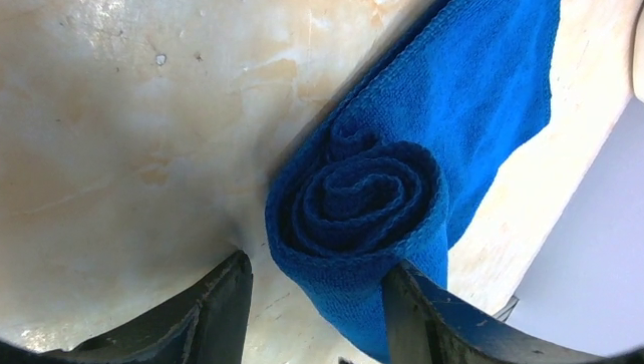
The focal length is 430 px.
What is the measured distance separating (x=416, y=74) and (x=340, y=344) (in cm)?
16.7

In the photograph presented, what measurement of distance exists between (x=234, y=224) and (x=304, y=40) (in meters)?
0.060

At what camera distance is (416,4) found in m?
0.155

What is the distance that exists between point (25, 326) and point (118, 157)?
47mm

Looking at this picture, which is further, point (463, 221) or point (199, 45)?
point (463, 221)

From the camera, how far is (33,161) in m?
0.086

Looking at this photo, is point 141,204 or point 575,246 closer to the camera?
point 141,204

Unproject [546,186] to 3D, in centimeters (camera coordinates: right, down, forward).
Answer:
(24.4, 0.5, 47.6)

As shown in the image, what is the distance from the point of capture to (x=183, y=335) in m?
0.076

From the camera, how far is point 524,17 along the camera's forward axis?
0.631ft

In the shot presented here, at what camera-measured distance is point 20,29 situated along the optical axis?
0.246 ft

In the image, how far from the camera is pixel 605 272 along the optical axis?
0.699 metres

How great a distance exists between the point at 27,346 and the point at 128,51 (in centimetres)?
7.6

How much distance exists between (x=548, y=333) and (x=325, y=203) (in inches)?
30.45

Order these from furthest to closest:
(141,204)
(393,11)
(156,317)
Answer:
(393,11) → (141,204) → (156,317)

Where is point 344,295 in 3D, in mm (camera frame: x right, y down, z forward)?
(7, 37, 138)

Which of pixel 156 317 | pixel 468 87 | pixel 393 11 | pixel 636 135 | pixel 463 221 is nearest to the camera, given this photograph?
pixel 156 317

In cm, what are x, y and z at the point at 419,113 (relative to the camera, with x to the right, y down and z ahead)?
(3.7, -2.6, 16.7)

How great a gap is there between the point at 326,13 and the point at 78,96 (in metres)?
0.071

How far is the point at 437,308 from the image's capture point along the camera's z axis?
9.3cm

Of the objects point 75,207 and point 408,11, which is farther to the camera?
point 408,11

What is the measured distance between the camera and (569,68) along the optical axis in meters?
0.328

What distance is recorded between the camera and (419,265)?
14.4cm
